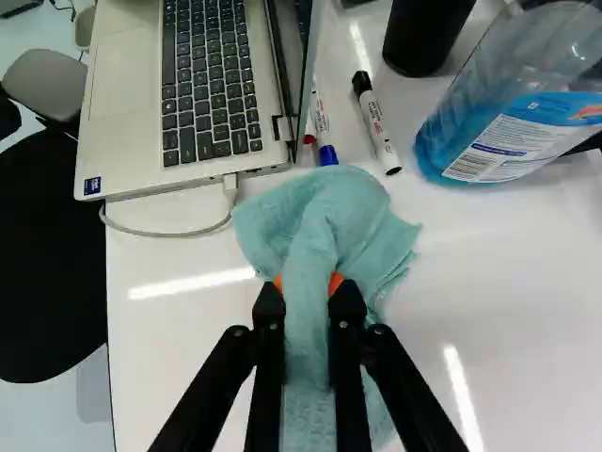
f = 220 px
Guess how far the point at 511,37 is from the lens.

The depth is 11.5 centimetres.

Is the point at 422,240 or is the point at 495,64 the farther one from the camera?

Farther: the point at 422,240

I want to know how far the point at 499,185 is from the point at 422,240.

Roughly 10.0 centimetres in a straight line.

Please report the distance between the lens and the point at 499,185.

The camera is 22.3 centimetres from the point at 499,185.

